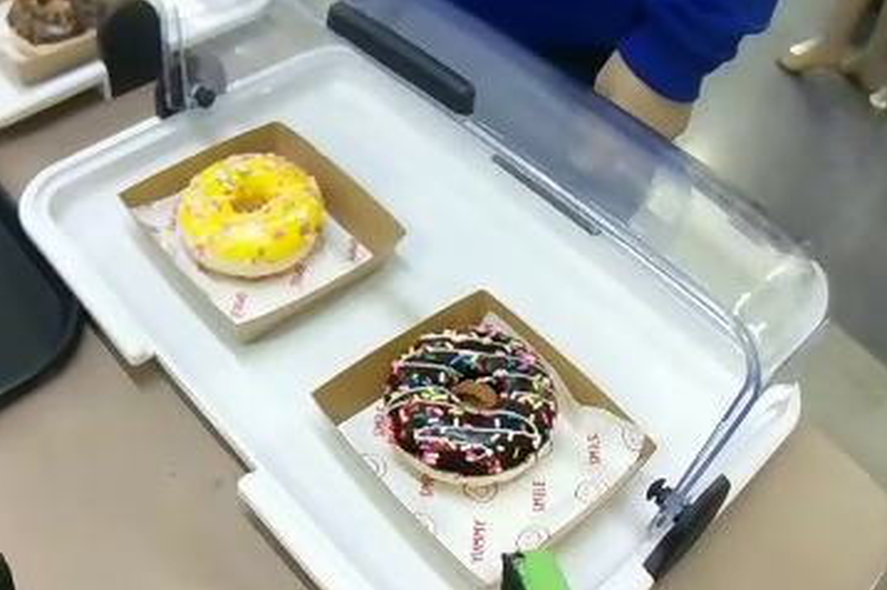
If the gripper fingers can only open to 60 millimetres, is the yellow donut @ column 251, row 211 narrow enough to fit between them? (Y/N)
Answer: N.
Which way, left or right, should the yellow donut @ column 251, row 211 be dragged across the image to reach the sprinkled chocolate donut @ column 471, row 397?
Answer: right
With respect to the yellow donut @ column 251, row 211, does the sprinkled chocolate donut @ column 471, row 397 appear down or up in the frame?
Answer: down
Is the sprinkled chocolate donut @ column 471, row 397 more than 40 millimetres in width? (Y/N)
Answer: Y.
